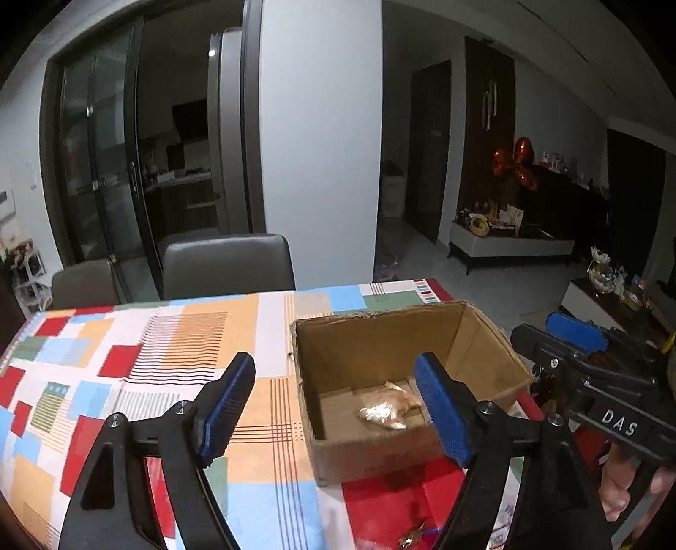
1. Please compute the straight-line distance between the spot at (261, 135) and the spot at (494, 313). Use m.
1.92 m
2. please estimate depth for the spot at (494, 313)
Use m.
1.70 m
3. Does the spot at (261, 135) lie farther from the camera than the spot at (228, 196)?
Nope
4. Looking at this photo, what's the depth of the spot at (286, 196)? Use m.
1.23 m
